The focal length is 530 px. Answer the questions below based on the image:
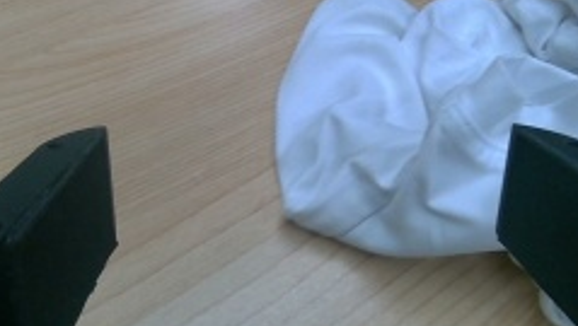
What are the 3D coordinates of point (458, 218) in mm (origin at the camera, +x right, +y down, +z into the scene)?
(46, 15, 147)

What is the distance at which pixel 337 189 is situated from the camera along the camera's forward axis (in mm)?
167

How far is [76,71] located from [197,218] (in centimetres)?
8.6

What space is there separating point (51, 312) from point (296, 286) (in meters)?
0.106

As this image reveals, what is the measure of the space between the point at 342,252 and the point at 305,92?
0.063 meters

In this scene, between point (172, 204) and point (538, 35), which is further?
point (538, 35)

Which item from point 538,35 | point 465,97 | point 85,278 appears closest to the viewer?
point 85,278

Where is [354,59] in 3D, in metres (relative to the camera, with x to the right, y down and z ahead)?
(0.026, -0.042, 0.210)

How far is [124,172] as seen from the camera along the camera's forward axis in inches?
7.32

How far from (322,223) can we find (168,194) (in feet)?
0.180

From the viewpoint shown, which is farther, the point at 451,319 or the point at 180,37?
the point at 180,37

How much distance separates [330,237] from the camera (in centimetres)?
17.9

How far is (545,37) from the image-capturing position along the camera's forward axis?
0.684 feet

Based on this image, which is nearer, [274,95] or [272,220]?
[272,220]

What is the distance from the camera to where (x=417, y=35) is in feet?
0.692

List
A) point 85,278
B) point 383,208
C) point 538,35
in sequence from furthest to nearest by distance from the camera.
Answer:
point 538,35 > point 383,208 > point 85,278

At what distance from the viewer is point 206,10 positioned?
235 mm

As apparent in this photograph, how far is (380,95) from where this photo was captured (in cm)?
20.5

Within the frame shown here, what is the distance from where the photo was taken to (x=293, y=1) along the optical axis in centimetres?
24.3

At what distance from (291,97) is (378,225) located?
0.213 feet

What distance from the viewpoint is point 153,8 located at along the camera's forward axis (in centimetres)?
23.4

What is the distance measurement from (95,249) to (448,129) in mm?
96

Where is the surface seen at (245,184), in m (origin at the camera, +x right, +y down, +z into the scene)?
(-0.016, 0.008, 0.188)
